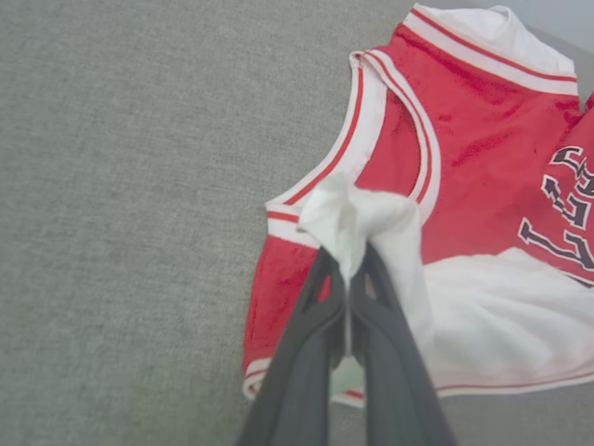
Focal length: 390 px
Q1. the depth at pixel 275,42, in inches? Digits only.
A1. 10.7

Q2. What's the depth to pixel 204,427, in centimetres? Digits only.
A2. 16.0

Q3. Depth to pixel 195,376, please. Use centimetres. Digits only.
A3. 16.7

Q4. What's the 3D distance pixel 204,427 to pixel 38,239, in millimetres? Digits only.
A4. 104

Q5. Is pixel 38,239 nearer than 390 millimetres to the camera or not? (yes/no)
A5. yes

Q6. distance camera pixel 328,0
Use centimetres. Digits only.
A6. 31.8

